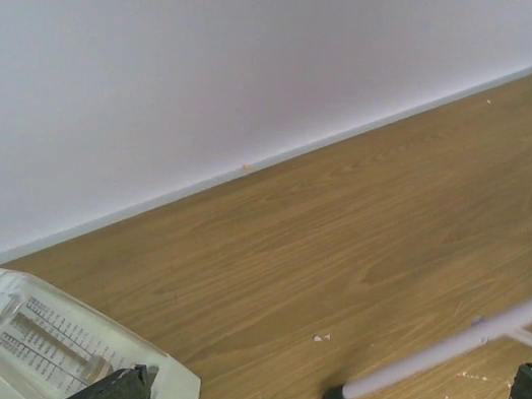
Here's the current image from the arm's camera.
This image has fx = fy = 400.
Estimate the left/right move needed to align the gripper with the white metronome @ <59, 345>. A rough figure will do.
Best guess: 15 cm left.
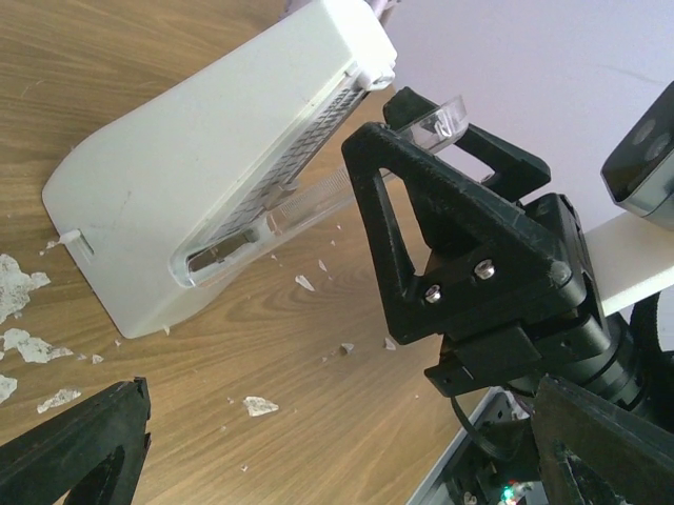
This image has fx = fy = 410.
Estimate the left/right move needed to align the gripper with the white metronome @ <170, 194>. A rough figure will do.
Best guess: 8 cm left.
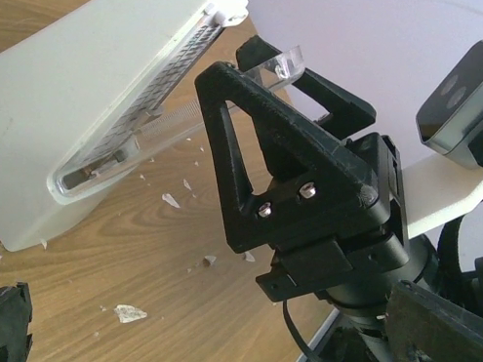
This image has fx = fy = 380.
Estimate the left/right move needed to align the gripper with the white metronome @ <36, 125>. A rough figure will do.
Best guess: 9 cm left.
